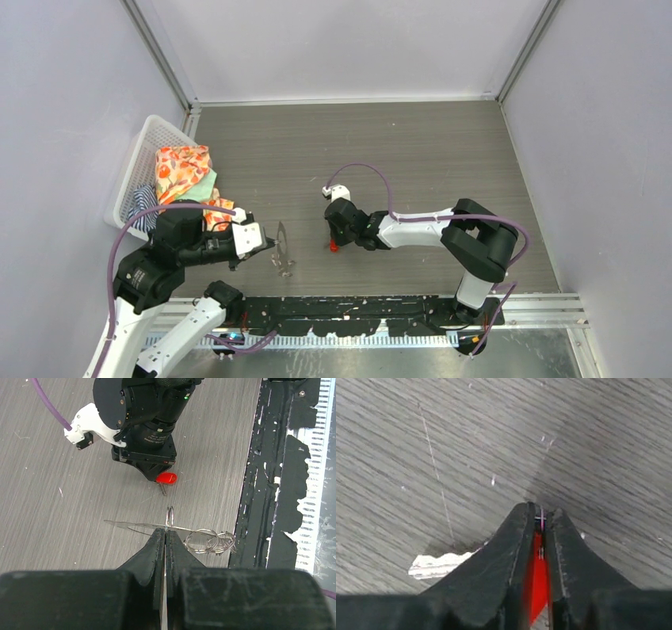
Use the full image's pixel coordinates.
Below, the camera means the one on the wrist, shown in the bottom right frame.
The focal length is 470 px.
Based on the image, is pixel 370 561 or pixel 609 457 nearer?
pixel 609 457

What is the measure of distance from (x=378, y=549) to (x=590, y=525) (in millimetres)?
78

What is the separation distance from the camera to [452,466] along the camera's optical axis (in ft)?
0.522

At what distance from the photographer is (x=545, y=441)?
0.148 metres

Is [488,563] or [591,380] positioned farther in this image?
[591,380]

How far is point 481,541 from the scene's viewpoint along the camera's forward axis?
0.536 feet

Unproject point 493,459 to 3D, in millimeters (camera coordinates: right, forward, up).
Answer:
(-3, 154, 15)

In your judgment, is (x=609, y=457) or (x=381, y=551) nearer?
(x=609, y=457)

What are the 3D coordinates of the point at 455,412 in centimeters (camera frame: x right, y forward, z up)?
(-1.6, 15.4, 3.0)

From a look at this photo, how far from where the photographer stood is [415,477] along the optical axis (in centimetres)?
16.4

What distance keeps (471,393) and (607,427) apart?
0.148 ft

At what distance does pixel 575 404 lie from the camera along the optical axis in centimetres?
14.2

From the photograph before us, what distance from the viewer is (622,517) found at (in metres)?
0.147

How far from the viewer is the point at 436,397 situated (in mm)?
154

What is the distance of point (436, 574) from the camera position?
17.2 centimetres

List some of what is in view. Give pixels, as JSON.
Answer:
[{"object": "red-headed key", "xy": [534, 576]}]
